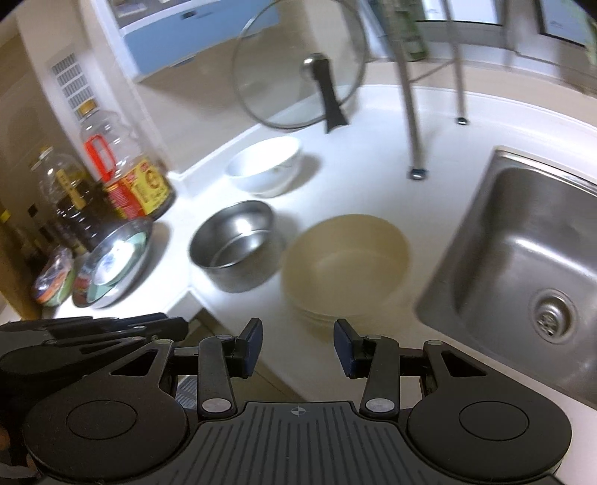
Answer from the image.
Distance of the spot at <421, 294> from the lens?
approx. 246 mm
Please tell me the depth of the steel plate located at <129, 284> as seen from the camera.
approx. 381 mm
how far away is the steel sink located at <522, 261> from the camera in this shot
approx. 408 mm
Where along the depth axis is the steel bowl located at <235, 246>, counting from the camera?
approx. 378 mm
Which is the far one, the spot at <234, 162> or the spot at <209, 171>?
the spot at <209, 171>
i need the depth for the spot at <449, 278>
approx. 256 mm
